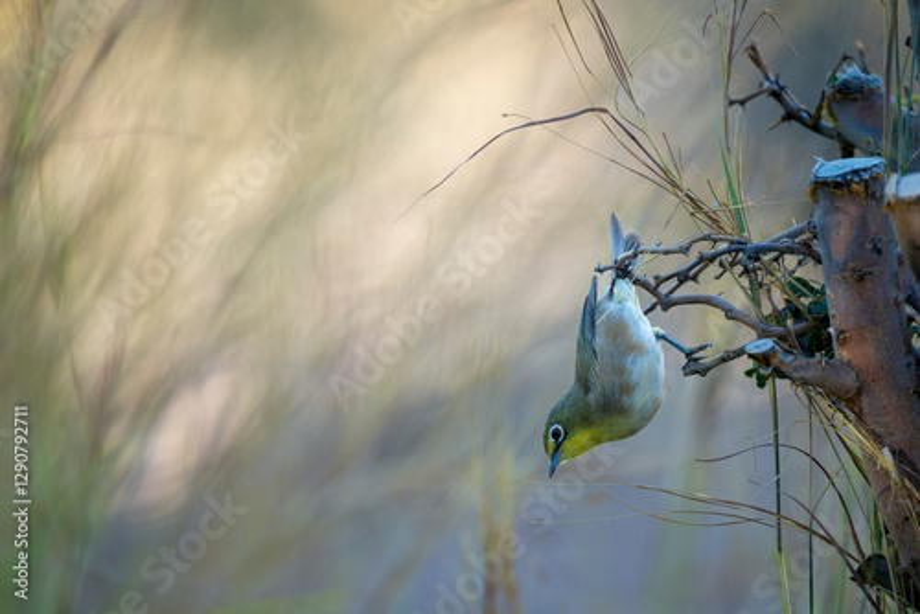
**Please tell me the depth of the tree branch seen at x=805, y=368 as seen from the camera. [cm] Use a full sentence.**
Seen from the camera, the tree branch seen at x=805, y=368 lies at a depth of 64.8 cm.

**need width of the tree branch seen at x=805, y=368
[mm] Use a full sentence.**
Edge to edge, the tree branch seen at x=805, y=368 spans 11 mm.

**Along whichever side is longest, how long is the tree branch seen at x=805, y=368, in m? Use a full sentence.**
The maximum extent of the tree branch seen at x=805, y=368 is roughly 0.050 m.

